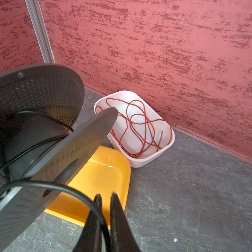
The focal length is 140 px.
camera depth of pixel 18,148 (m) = 0.124
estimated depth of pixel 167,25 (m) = 0.352
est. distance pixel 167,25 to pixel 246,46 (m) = 0.163
